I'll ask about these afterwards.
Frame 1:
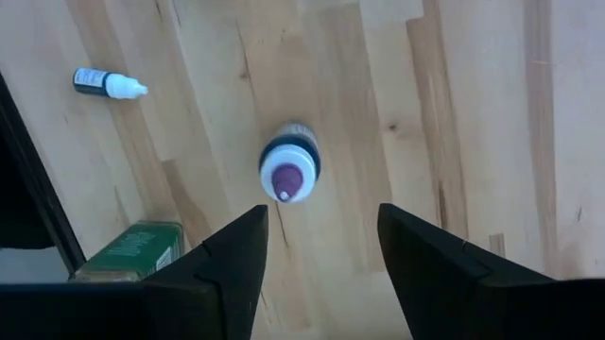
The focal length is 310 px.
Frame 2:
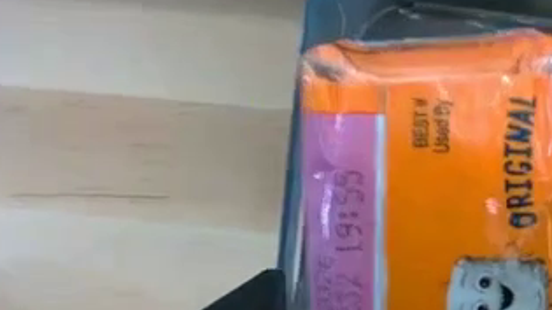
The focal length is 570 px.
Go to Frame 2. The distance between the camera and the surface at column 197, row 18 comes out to 21.2 cm.
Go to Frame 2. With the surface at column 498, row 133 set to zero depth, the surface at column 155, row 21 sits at 14.1 cm.
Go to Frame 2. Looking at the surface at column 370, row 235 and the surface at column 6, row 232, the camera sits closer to the surface at column 370, row 235.
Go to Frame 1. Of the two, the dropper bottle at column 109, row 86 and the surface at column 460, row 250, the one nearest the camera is the surface at column 460, row 250.
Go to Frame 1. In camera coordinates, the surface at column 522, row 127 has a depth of 23.6 cm.
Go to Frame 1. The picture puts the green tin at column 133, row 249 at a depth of 21.6 cm.
